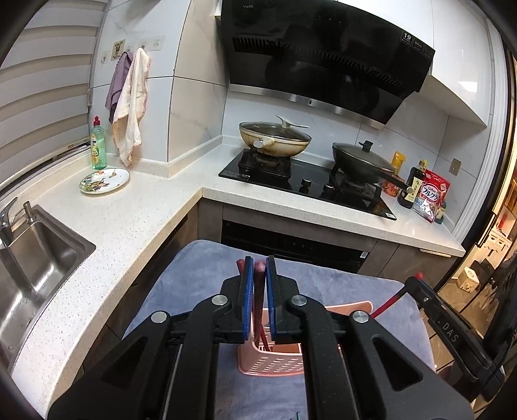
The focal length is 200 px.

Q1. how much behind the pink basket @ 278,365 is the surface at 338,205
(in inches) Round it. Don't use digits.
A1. Twenty inches

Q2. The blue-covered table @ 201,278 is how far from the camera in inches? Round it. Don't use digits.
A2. Sixteen inches

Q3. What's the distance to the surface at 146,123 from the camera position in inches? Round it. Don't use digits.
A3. Twenty-two inches

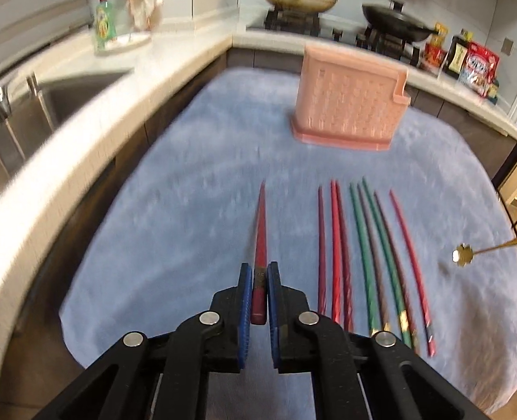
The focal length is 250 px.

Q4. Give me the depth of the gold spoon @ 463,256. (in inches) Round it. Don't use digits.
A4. Ten inches

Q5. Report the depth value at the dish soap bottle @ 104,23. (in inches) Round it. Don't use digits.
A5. Twenty-three inches

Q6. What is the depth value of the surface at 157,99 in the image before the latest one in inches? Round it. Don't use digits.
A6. Twenty inches

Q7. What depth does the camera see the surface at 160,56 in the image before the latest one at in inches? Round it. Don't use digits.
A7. Seventeen inches

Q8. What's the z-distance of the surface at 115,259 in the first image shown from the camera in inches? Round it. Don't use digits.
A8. Thirteen inches

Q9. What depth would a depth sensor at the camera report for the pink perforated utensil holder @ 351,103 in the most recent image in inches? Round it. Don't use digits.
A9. Thirteen inches

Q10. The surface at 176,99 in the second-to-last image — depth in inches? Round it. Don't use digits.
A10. Twenty-two inches

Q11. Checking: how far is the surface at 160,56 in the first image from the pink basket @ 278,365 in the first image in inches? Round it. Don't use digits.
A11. Thirty-two inches

